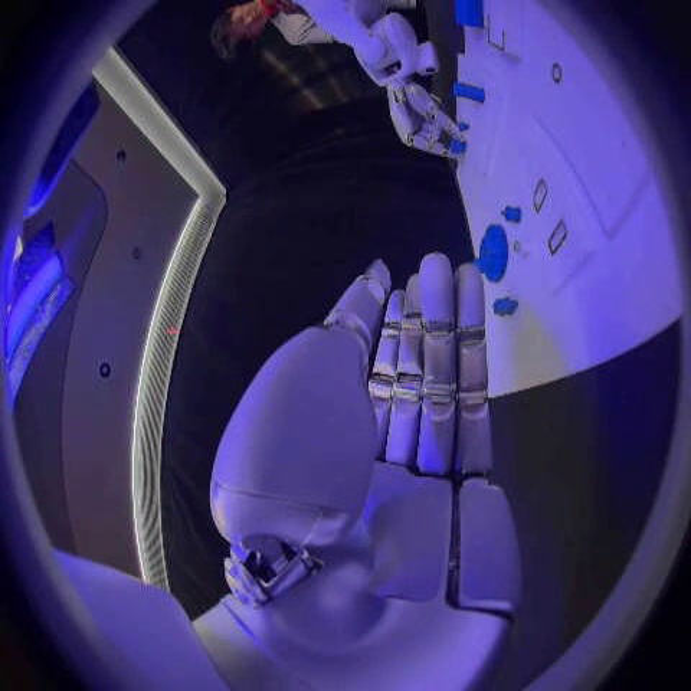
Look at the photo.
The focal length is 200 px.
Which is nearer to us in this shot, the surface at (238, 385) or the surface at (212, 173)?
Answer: the surface at (238, 385)
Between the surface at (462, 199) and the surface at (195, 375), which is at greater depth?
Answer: the surface at (195, 375)
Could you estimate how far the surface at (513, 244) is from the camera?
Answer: about 15.9 centimetres
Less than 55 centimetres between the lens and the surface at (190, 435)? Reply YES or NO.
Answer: NO
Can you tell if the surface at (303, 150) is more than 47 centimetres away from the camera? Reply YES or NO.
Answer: YES
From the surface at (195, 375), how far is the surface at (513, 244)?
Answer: about 116.1 centimetres
